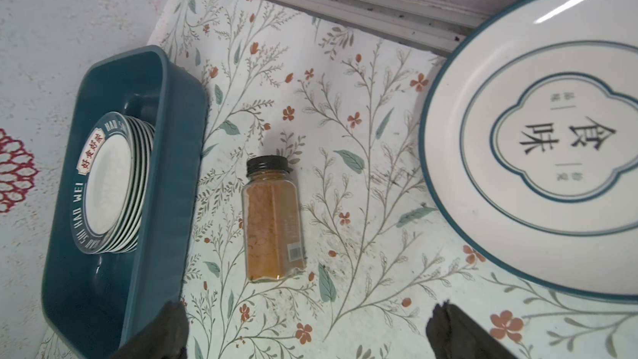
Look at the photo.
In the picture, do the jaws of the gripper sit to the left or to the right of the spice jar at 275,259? right
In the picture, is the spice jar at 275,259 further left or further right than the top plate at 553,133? left
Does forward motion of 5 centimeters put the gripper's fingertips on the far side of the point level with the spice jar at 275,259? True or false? false
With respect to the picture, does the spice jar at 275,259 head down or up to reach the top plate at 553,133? up
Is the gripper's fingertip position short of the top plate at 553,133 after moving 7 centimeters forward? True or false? true
